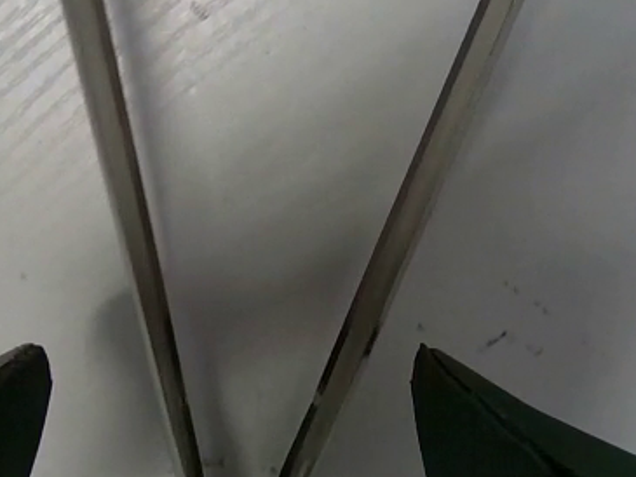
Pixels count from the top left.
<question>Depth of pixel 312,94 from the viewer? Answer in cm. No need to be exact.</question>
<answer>~15 cm</answer>
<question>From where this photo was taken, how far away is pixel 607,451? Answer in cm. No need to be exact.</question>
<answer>~9 cm</answer>
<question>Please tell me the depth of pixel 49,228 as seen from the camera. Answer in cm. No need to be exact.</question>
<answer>~16 cm</answer>
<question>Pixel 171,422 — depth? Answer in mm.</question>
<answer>~171 mm</answer>
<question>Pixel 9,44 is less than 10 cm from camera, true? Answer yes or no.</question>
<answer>no</answer>
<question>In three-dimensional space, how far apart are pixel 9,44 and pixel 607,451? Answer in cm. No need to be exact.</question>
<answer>~14 cm</answer>
